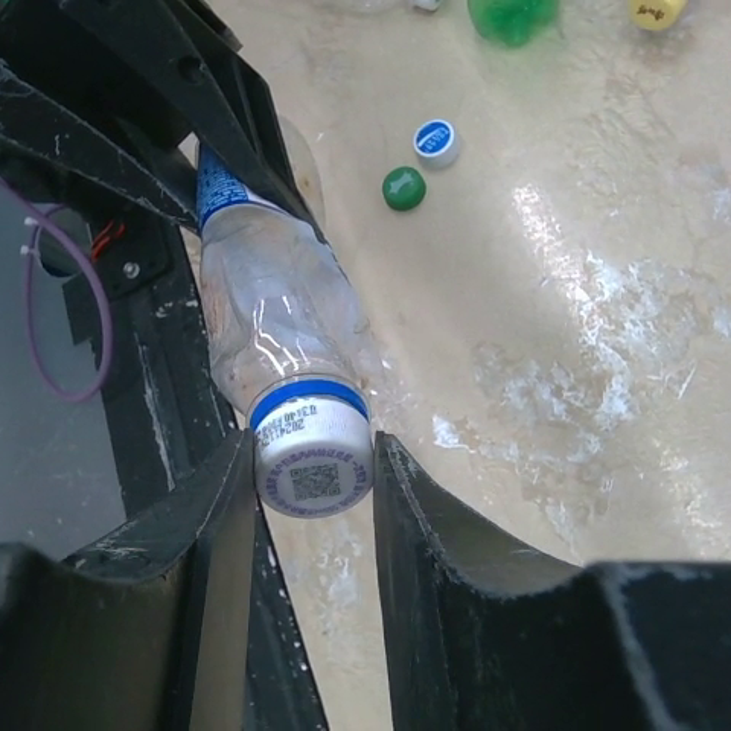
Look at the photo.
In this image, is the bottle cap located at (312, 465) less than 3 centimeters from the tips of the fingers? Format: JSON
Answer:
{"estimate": true}
